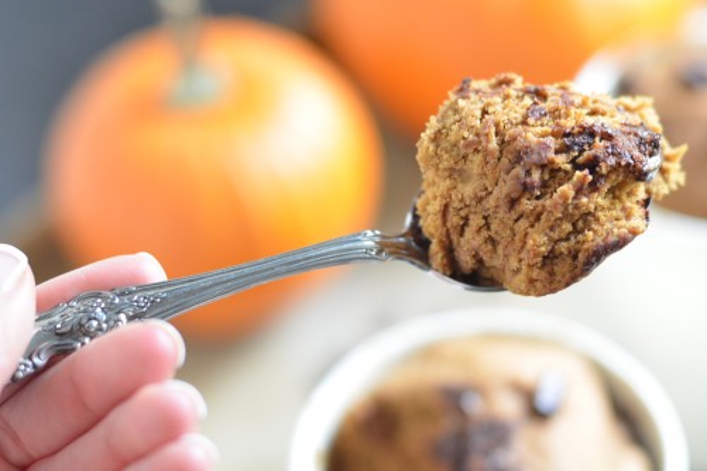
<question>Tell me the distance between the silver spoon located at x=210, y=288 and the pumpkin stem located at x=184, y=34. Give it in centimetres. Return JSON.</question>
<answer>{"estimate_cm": 17.3}</answer>
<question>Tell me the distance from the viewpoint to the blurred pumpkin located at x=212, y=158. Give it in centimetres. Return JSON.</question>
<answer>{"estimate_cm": 48.7}</answer>
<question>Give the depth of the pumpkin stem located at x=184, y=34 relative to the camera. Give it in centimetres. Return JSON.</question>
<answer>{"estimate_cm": 49.1}</answer>
